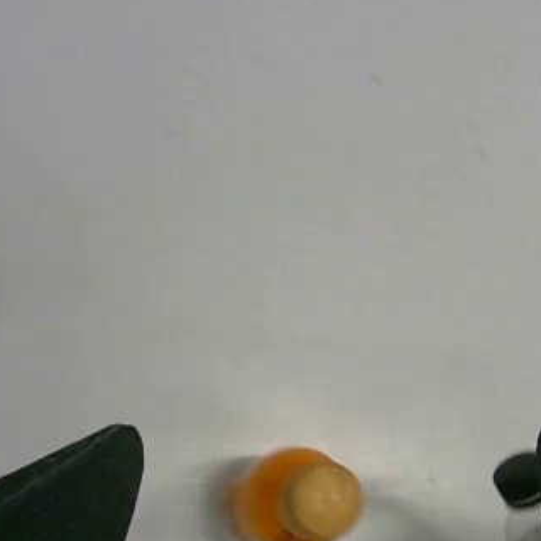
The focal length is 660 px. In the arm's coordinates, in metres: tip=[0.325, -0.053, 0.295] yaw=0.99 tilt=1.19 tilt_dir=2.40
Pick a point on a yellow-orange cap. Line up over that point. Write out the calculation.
Yellow-orange cap: at (322, 496)
Spot straight below the gripper: (178, 509)
Offset right in the picture ≈ 0.056 m
Offset up in the picture ≈ 0.002 m
Picture right, in the arm's axes = (cos(yaw), sin(yaw)) = (cos(0.99), sin(0.99)) = (0.549, 0.836)
Picture up, in the arm's axes = (-sin(yaw), cos(yaw)) = (-0.836, 0.549)
Move = offset right · picture right + offset up · picture up = 0.056 · (0.549, 0.836) + 0.002 · (-0.836, 0.549) = (0.029, 0.048) m
New position = tip + move = (0.325, -0.053) + (0.029, 0.048) = (0.354, -0.005) m
Length of the move = √(0.029² + 0.048²) = 0.056 m
Lined up already (within 0.02 m)? 0.056 ≥ 0.02, so no
